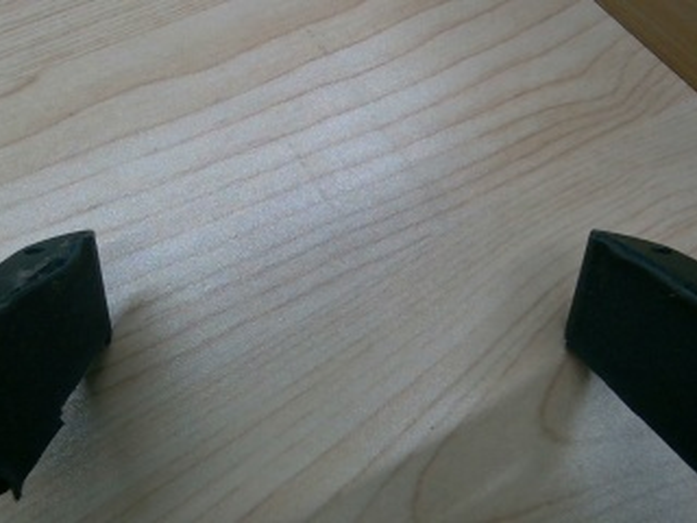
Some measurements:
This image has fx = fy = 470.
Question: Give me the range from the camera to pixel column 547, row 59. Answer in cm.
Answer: Looks like 12.7 cm.

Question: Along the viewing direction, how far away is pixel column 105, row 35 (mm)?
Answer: Pixel column 105, row 35 sits about 116 mm away.

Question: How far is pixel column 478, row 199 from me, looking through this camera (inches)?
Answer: Looks like 4.3 in.

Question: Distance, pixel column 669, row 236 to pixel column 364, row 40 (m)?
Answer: 0.085 m or so.

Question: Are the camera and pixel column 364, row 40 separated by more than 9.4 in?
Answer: No.

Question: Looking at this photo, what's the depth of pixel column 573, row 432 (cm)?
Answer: 9.2 cm.

